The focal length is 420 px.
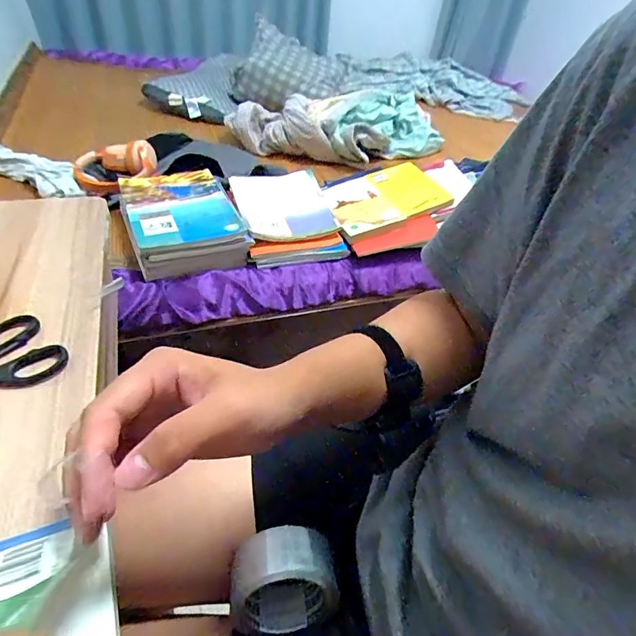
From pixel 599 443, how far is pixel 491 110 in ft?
7.081

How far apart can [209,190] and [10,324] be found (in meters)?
0.719

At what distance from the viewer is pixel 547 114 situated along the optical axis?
0.276m

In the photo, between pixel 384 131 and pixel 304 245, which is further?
pixel 384 131

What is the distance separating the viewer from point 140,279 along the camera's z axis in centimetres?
86.0

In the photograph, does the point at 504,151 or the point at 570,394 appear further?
the point at 504,151

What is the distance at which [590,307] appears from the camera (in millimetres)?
229

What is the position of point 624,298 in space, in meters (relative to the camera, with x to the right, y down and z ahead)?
(0.155, -0.010, 0.211)

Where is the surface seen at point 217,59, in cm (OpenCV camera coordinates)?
(-37.6, -97.3, 157.4)

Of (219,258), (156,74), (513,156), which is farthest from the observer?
(156,74)

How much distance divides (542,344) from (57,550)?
293mm

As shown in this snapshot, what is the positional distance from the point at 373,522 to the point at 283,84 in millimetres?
1619

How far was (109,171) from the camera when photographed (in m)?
1.054

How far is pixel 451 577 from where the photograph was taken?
30.2 centimetres

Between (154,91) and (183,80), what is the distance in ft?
0.407

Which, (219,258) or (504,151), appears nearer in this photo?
(504,151)

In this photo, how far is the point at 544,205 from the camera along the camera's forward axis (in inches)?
10.75

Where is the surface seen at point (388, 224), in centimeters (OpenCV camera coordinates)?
(16.7, -22.2, 99.7)

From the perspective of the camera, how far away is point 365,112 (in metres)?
1.443

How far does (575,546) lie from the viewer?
0.224 metres

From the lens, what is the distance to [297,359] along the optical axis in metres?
0.295

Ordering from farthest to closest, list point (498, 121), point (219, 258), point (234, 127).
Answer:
point (498, 121) → point (234, 127) → point (219, 258)

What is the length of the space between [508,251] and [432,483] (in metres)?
0.199
